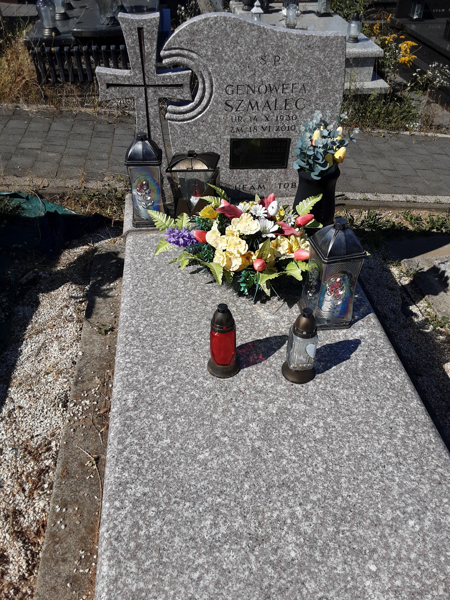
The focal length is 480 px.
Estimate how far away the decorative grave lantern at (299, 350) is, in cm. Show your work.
Edge pixels: (304, 308), (297, 383)
Real span ≈ 20.1 cm
Apparent span = sqrt((304 - 297)^2 + (383 - 308)^2) = 75 px
Depth = focal length * real span / apparent span = 480 * 20.1 / 75 = 128.6 cm
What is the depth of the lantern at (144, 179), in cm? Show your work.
Edge pixels: (141, 131), (146, 226)
Real span ≈ 36.7 cm
Apparent span = sqrt((146 - 141)^2 + (226 - 131)^2) = 95 px
Depth = focal length * real span / apparent span = 480 * 36.7 / 95 = 185.4 cm
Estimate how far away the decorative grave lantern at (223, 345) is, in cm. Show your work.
Edge pixels: (223, 303), (223, 378)
Real span ≈ 20.0 cm
Apparent span = 378 - 303 = 75 px
Depth = focal length * real span / apparent span = 480 * 20.0 / 75 = 128.0 cm
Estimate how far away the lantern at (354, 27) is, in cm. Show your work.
Edge pixels: (355, 11), (352, 43)
Real span ≈ 30.7 cm
Apparent span = sqrt((355 - 352)^2 + (43 - 11)^2) = 32 px
Depth = focal length * real span / apparent span = 480 * 30.7 / 32 = 460.5 cm
